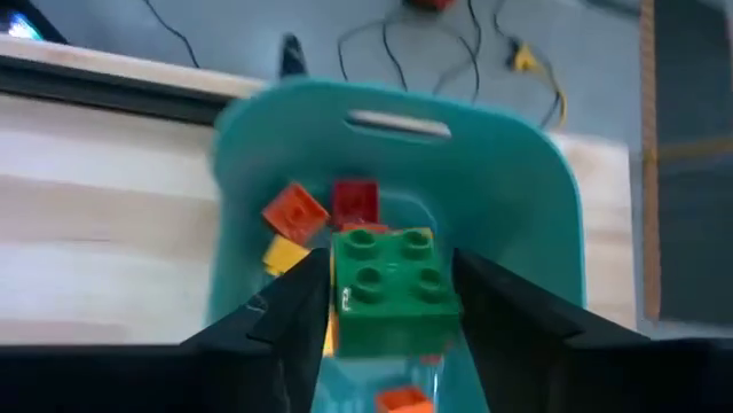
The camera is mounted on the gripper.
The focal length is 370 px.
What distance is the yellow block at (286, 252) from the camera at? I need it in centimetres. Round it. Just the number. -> 24
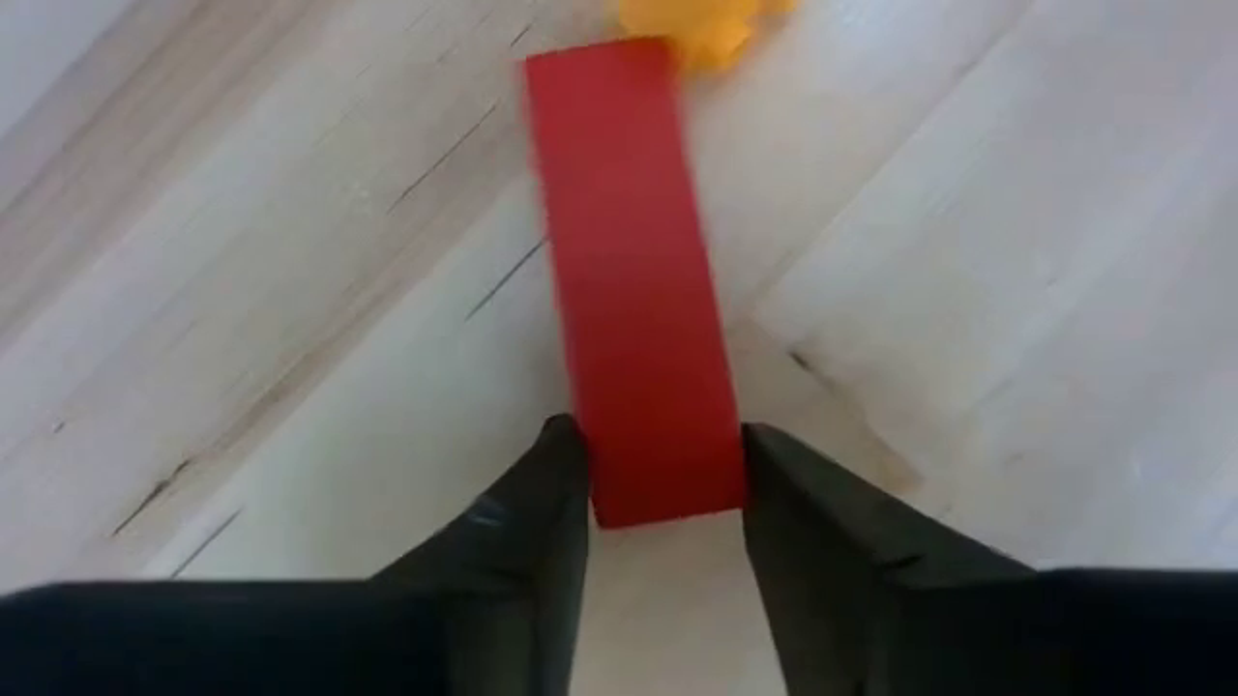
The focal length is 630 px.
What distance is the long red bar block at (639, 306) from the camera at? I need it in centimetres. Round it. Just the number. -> 10
